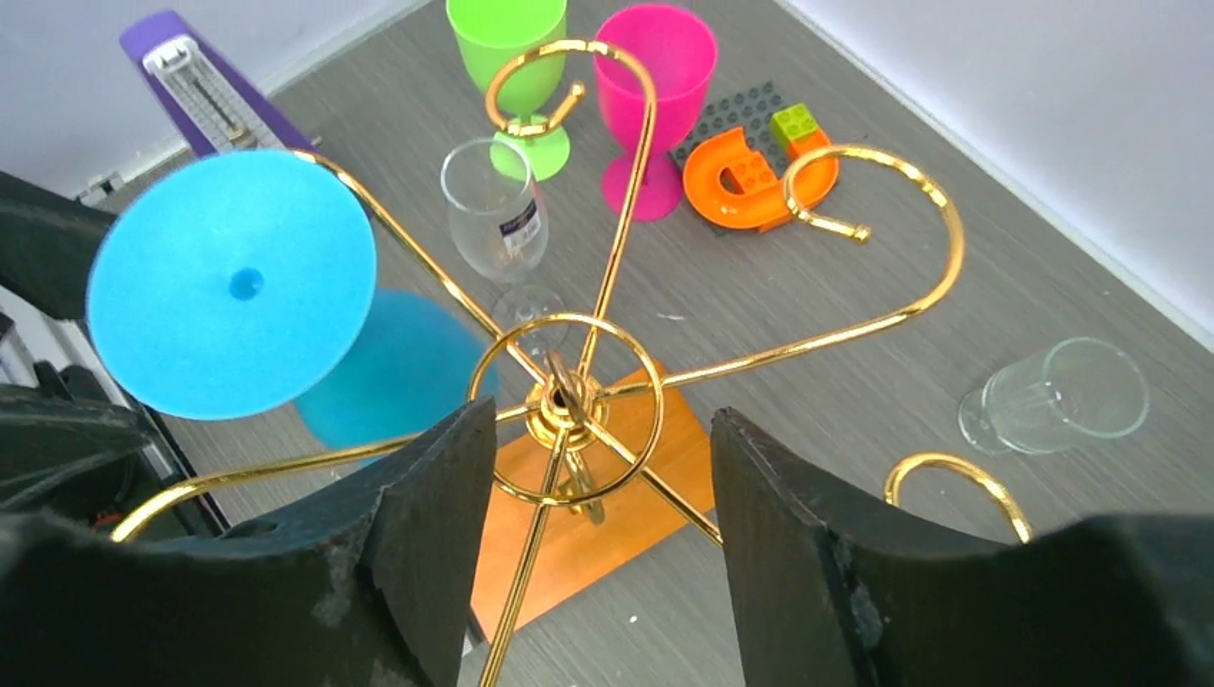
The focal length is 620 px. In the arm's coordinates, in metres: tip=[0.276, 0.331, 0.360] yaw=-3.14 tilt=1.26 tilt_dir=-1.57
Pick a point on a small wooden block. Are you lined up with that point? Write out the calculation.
Small wooden block: at (583, 550)
Going straight down, the gripper lands at: (601, 531)
Error right in the picture ≈ -0.013 m
Error up in the picture ≈ -0.013 m
Picture right, in the arm's axes = (cos(yaw), sin(yaw)) = (cos(-3.14), sin(-3.14)) = (-1.000, -0.002)
Picture up, in the arm's axes = (-sin(yaw), cos(yaw)) = (0.002, -1.000)
Move = error right · picture right + error up · picture up = -0.013 · (-1.000, -0.002) + (-0.013) · (0.002, -1.000) = (0.013, 0.013) m
Goal = tip + move = (0.276, 0.331) + (0.013, 0.013) = (0.289, 0.344) m
Length of the move = √(0.013² + 0.013²) = 0.018 m
Lined up (within 0.02 m)? 0.018 < 0.02, so yes
